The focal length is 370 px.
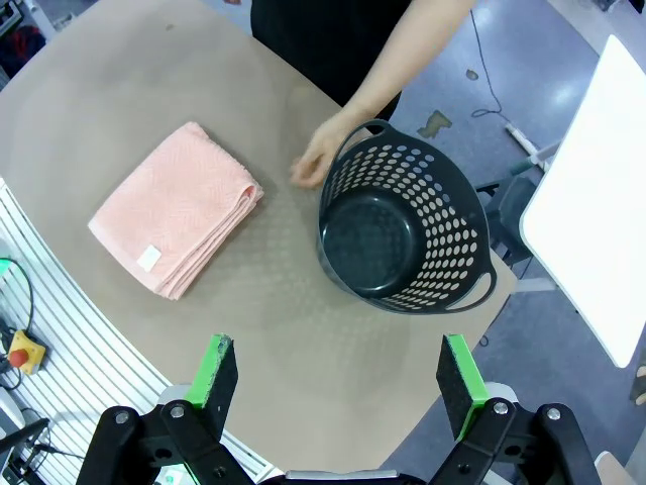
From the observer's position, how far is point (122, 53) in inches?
25.05

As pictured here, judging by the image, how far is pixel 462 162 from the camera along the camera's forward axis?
1779mm

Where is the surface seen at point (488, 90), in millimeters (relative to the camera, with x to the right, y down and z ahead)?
(975, -945, 1880)

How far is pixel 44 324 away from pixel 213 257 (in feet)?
1.624

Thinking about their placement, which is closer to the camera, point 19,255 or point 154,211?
point 154,211

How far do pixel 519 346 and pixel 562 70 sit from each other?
200.5 centimetres

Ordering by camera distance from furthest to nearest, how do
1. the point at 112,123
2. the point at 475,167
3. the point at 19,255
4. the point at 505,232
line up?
the point at 475,167 → the point at 505,232 → the point at 19,255 → the point at 112,123

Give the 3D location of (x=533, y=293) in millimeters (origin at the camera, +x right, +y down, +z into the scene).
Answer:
(1136, 239, 1749)

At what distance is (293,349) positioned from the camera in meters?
0.623

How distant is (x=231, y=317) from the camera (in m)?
0.612

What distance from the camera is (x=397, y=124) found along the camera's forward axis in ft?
5.689

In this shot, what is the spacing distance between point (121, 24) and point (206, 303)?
2.218 feet

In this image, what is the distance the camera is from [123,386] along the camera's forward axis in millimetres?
687

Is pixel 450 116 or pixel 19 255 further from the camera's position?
pixel 450 116

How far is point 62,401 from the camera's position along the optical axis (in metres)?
0.652

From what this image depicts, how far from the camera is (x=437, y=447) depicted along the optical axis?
1561mm

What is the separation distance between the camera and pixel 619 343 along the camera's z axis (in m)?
0.770

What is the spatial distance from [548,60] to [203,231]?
2.696 meters

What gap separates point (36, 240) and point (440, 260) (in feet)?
2.925

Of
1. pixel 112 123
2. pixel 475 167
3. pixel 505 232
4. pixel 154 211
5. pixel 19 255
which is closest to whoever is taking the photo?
pixel 154 211

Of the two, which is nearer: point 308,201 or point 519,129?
point 308,201

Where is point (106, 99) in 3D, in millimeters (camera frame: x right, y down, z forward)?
(-452, -311, 619)

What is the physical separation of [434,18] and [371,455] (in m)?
0.767
